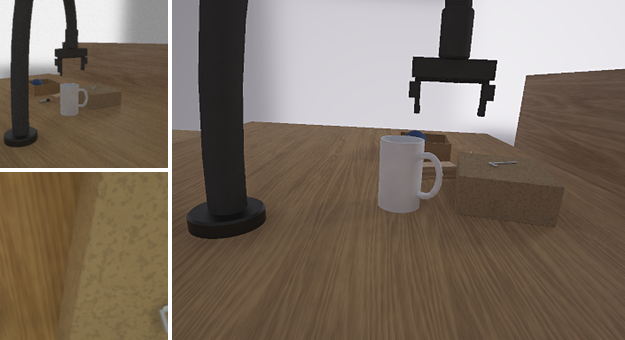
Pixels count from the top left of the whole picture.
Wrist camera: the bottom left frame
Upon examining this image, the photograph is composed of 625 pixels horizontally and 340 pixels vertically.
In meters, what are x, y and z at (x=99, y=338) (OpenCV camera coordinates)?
(0.010, 0.057, 0.199)

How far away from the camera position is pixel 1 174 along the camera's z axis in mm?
197

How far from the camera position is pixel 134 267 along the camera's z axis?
172 mm

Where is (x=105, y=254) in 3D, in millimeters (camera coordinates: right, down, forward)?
(12, -1, 165)

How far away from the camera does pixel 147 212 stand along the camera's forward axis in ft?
0.51

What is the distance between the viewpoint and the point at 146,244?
0.17 meters

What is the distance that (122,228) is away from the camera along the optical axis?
15.8 centimetres

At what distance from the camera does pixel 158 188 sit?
0.488 feet

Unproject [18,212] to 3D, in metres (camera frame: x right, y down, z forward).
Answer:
(-0.050, -0.032, 0.213)

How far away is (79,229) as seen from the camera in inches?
7.52

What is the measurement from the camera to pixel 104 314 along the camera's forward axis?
7.41 inches

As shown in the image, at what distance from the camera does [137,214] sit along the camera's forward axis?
0.15m
